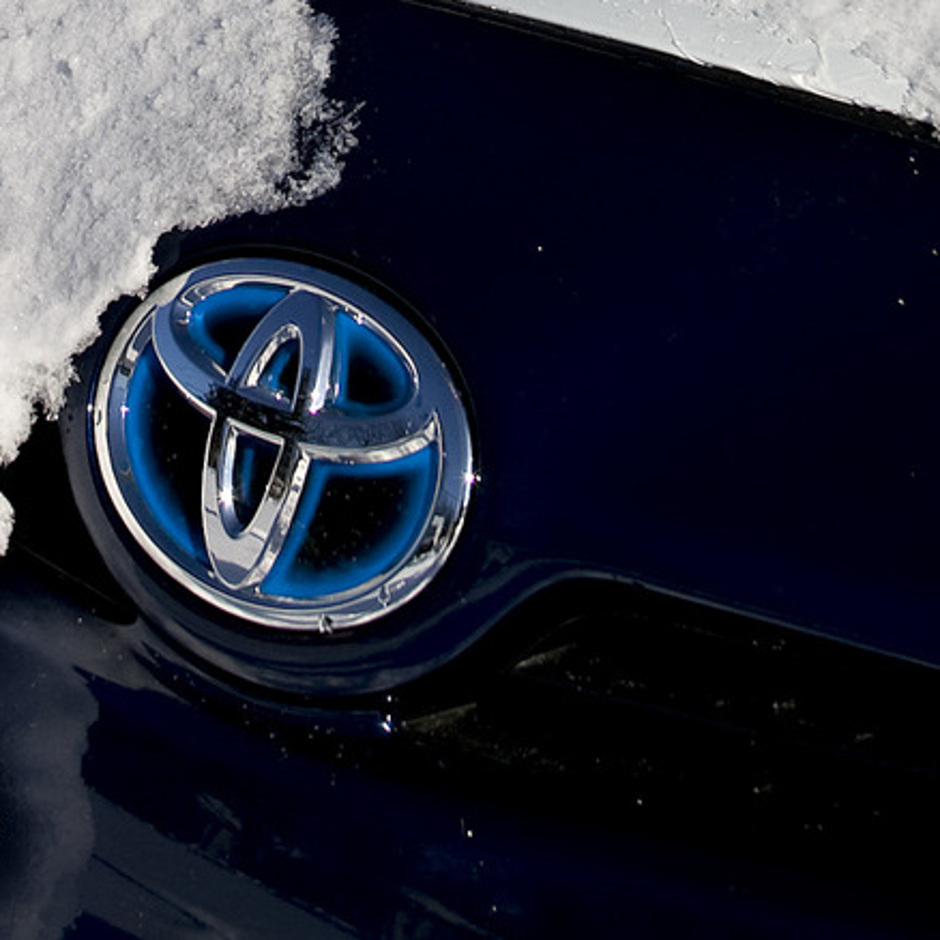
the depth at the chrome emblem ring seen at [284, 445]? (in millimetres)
759
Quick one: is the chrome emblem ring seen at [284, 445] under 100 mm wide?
no
